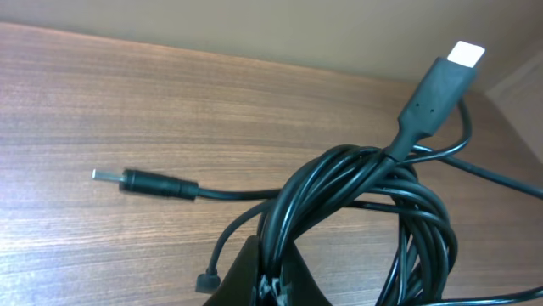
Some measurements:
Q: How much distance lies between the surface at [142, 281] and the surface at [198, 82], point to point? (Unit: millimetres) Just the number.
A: 341
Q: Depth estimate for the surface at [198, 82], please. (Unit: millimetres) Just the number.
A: 510
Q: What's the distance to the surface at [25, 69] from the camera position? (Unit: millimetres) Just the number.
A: 418
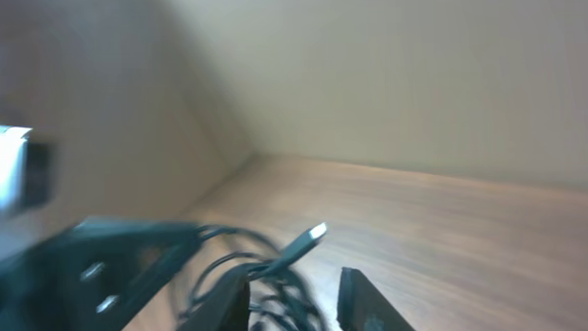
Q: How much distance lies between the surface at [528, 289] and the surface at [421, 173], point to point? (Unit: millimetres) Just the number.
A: 321
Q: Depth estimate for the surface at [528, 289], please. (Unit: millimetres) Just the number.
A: 423
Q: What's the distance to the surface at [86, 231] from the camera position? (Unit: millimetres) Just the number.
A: 198
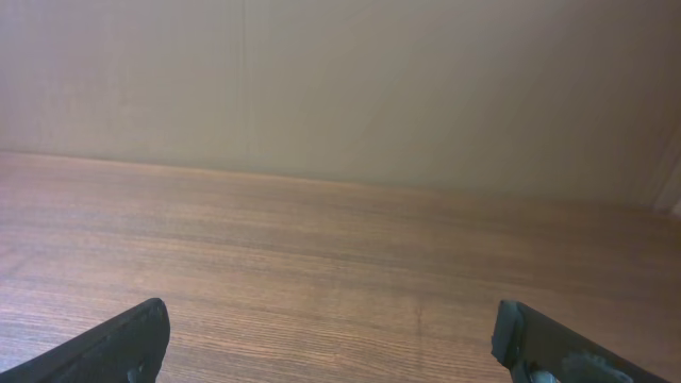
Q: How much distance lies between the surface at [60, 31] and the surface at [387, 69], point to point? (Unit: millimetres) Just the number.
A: 567
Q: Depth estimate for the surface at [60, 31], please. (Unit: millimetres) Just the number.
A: 590
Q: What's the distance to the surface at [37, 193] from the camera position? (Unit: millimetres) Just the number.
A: 545
